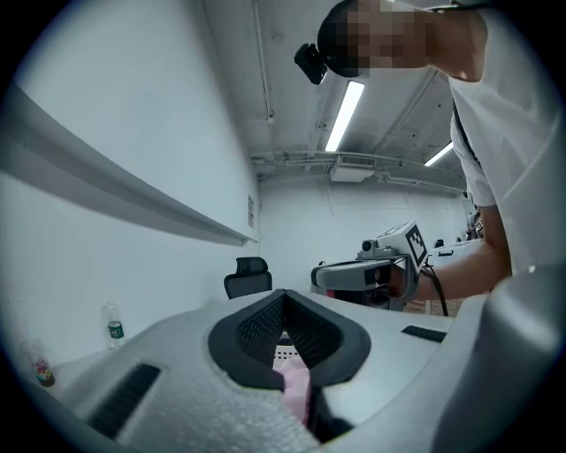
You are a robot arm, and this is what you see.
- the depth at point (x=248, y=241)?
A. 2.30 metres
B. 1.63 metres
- A.
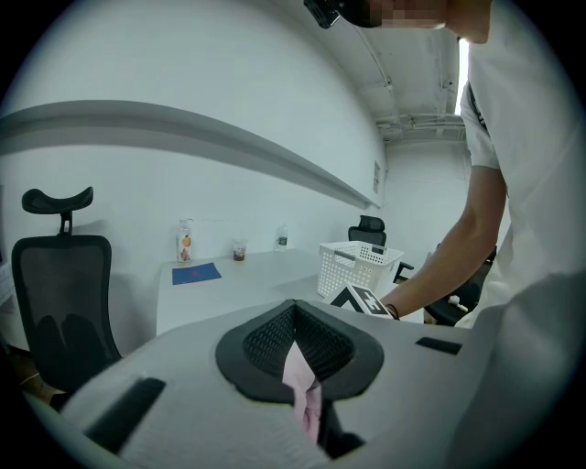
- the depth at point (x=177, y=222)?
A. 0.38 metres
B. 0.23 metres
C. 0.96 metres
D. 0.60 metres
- D.
